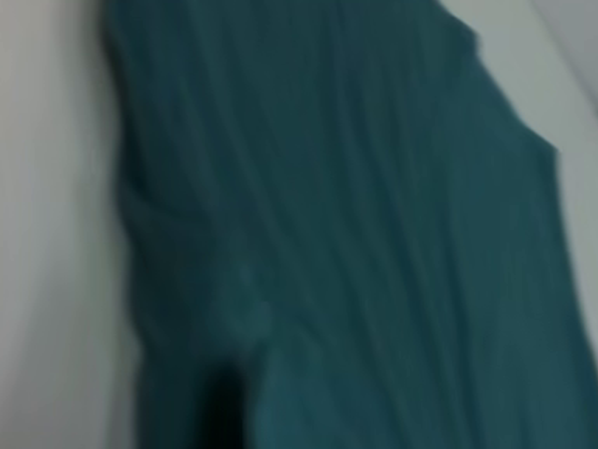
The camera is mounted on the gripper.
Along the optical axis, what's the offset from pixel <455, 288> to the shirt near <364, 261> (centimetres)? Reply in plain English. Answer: Approximately -9.0 centimetres.
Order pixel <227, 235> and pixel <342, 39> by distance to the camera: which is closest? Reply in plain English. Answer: Going with pixel <227, 235>.
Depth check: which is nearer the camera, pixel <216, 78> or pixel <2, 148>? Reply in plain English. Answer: It looks like pixel <2, 148> is nearer.
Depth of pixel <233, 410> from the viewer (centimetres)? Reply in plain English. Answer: Estimated at 25.6 centimetres.
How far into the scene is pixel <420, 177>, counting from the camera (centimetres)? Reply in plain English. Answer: Depth: 53.2 centimetres.
